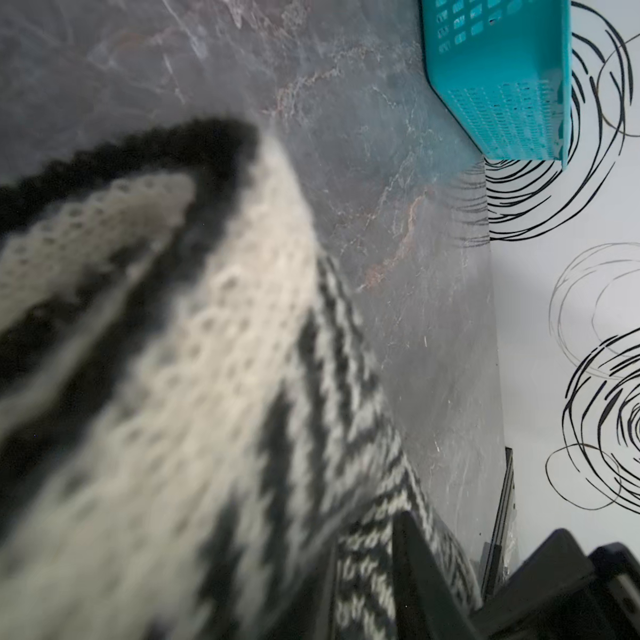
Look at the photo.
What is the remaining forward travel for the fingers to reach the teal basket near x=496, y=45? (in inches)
9.8 inches
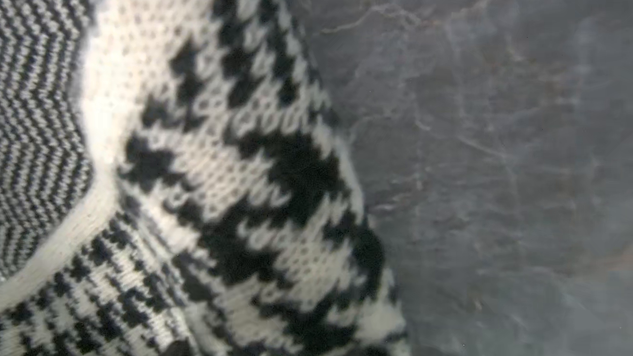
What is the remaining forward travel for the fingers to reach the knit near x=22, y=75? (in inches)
2.8 inches
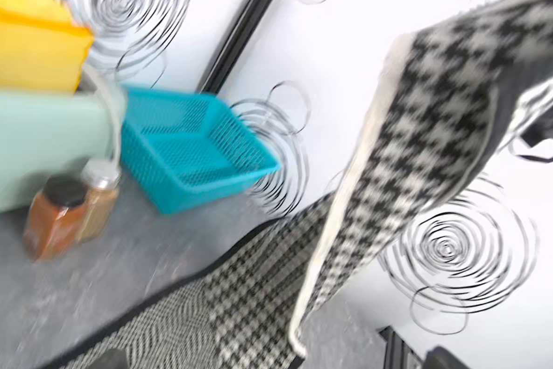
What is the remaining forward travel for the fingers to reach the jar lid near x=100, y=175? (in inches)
11.6 inches
